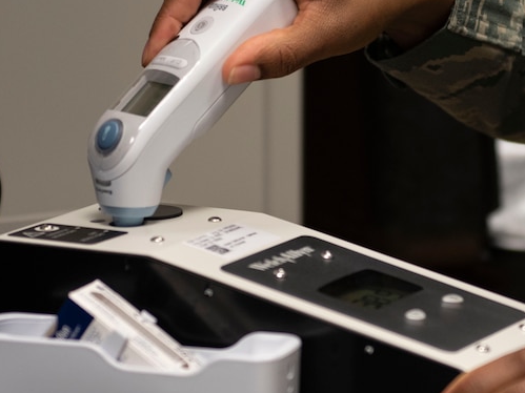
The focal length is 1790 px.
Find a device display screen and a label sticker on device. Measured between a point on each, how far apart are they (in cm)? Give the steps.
Device display screen: at (369, 289), depth ≈ 85.8 cm
Label sticker on device: at (233, 240), depth ≈ 88.8 cm
Offset in the image plane ≈ 7.1 cm
Depth offset = 88.8 - 85.8 = 3.0 cm
Total distance = √(offset in the image plane² + depth offset²) = √(7.1² + 3.0²) = 7.7 cm
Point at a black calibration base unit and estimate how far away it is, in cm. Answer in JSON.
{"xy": [279, 290], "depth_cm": 83.4}
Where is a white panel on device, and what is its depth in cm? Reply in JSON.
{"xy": [318, 282], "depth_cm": 85.2}
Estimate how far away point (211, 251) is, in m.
0.87
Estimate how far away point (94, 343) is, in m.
0.80
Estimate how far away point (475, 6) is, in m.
1.10
